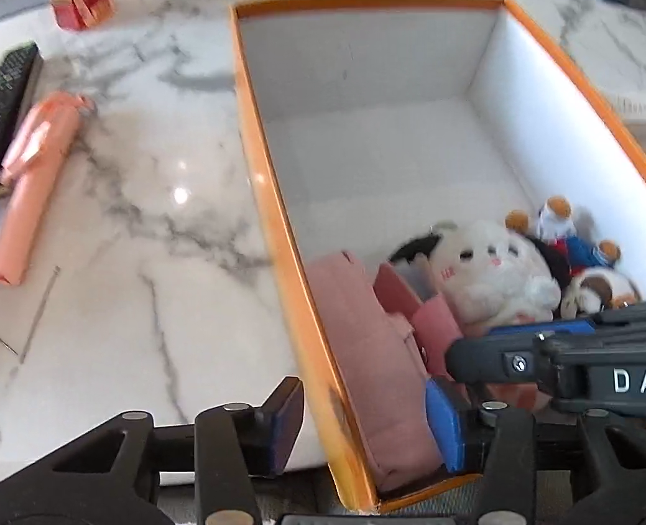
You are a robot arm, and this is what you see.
Is the pink folded umbrella at (34, 171) nearer to the camera than the darker pink case at (403, 289), or the other way round?
Answer: The darker pink case is closer.
Is point (404, 12) nearer to the camera than point (580, 451), or the other way round?
Answer: Point (580, 451) is closer.
Is point (96, 285) nearer to the camera than point (362, 155), or the other way round?
Answer: Point (96, 285) is closer.
